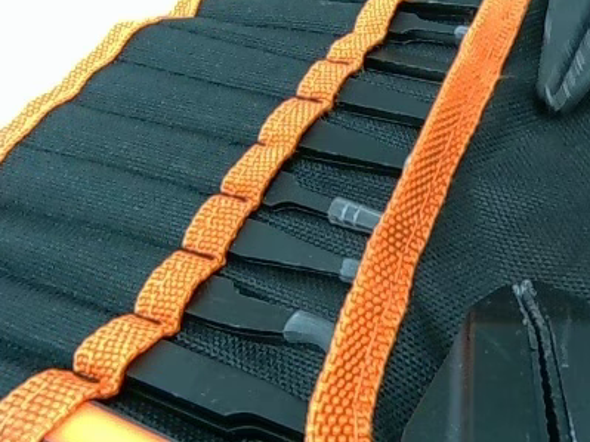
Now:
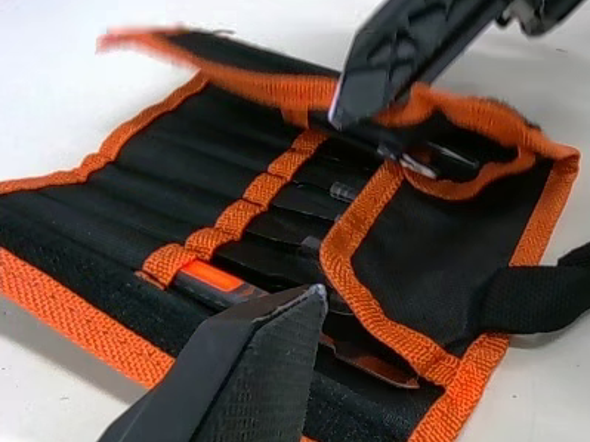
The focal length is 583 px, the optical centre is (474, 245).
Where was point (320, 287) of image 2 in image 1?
on the gripper
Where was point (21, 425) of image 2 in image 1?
out of view
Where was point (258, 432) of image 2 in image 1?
on the gripper
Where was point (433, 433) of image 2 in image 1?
out of view
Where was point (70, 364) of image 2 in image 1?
out of view
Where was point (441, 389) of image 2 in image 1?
out of view
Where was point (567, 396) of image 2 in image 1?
out of view
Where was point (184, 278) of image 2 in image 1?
out of view
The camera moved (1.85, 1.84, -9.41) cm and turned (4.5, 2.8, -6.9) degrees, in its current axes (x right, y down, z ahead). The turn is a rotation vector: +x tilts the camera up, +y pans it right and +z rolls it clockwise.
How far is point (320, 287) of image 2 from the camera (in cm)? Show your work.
Same point in image 1: it moves with the camera, so can't triangulate
Depth by eye: about 9.7 cm
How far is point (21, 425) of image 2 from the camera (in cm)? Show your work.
Same point in image 1: out of view, so can't triangulate
Depth by eye: about 14.1 cm
